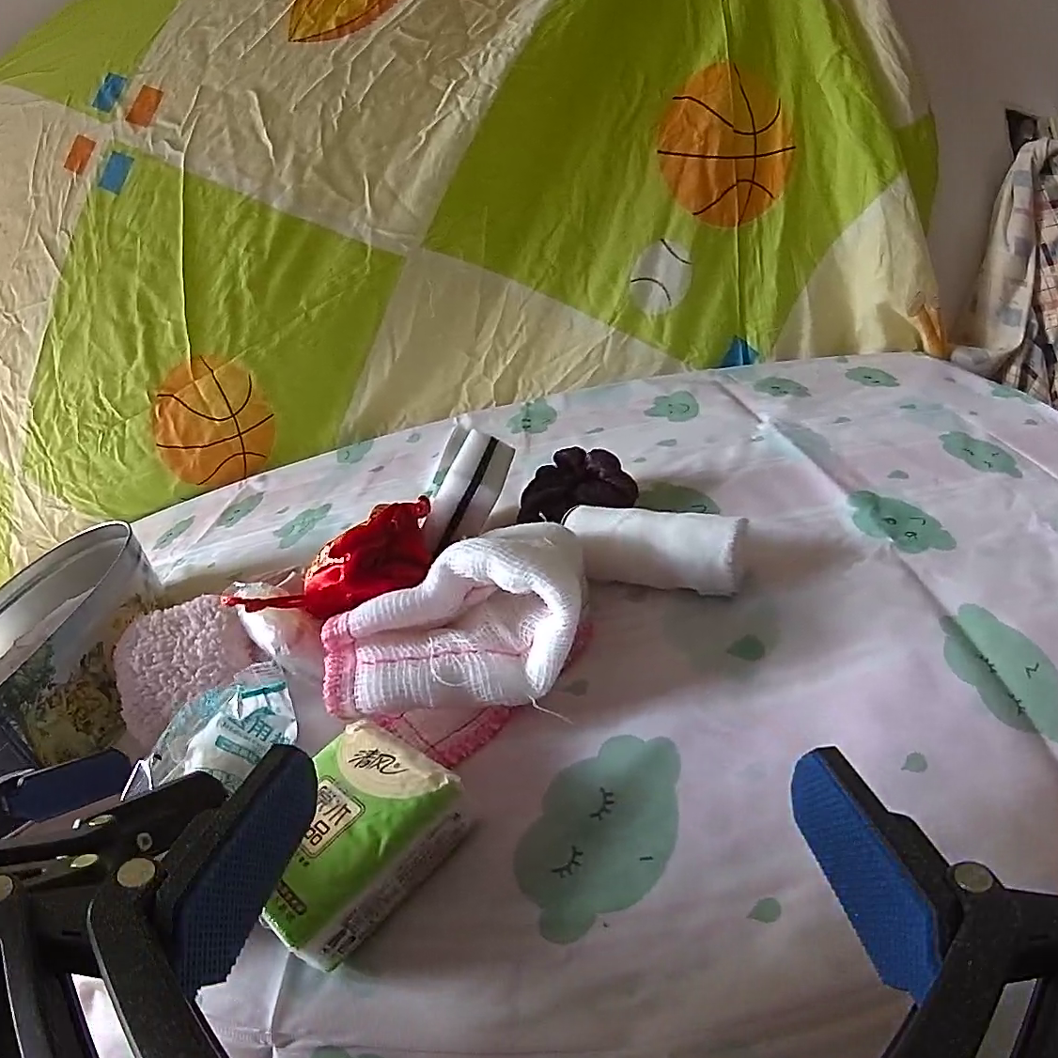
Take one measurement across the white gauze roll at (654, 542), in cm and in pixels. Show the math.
Real size ~ 3.2 cm
Edges: (650, 586), (658, 511)
Apparent size = sqrt((658 - 650)**2 + (586 - 511)**2) = 75 px
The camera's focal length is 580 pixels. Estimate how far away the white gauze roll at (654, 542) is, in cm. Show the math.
Distance = focal length * real size / apparent size = 580 * 3.2 / 75 = 24.7 cm
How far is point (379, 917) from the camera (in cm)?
13.7
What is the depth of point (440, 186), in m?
0.395
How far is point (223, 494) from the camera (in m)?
0.534
